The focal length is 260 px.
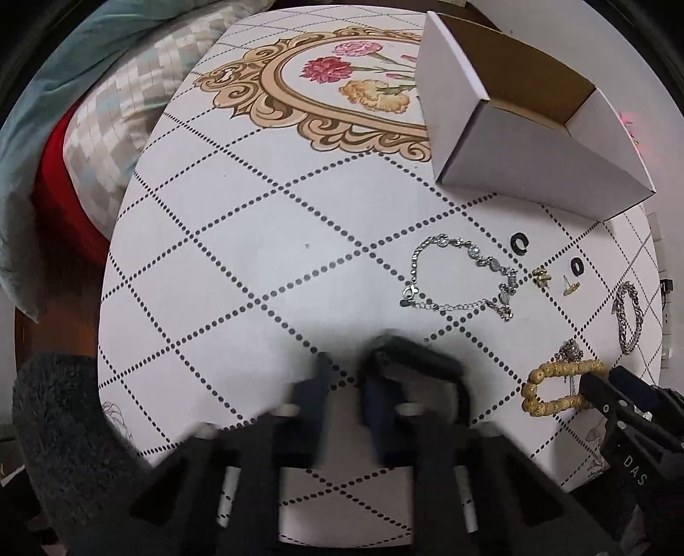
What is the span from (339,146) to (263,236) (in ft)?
0.24

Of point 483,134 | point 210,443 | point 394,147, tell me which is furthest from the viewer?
point 394,147

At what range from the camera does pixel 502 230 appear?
13.8 cm

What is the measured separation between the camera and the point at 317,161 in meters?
0.14

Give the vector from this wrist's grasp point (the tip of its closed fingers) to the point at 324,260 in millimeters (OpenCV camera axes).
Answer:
(-10, -51, 5)

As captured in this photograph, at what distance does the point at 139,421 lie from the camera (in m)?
0.12

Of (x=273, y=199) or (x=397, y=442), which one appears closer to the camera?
(x=397, y=442)

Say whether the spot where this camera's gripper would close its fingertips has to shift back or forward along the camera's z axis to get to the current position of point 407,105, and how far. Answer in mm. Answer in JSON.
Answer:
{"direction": "forward", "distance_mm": 23}

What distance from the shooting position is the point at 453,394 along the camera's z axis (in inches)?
4.87

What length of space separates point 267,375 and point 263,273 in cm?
5.3

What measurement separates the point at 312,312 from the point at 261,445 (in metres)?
0.08

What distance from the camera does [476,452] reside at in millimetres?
60

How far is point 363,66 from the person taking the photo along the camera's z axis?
0.16 m

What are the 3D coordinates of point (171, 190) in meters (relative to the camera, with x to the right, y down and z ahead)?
(-0.121, -0.070, 0.144)

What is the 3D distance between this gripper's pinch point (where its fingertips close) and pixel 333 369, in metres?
0.008

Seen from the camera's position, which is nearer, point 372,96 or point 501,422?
point 501,422

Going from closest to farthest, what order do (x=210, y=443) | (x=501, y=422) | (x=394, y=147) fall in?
(x=210, y=443)
(x=501, y=422)
(x=394, y=147)

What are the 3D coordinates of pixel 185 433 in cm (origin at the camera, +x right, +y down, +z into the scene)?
(-9.6, 8.6, 11.9)

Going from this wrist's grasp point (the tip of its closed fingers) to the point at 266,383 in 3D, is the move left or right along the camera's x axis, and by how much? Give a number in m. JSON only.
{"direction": "left", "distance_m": 0.040}

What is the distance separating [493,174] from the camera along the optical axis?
4.96 inches

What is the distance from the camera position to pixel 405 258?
0.14 m

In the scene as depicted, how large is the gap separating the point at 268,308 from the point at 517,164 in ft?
0.52

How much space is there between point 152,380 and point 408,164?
0.682ft

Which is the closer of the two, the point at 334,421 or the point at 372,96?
the point at 334,421

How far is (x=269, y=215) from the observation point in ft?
0.46

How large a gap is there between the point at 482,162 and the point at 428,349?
10.6cm

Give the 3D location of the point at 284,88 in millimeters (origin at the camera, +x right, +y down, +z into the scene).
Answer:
(-47, -160, 158)
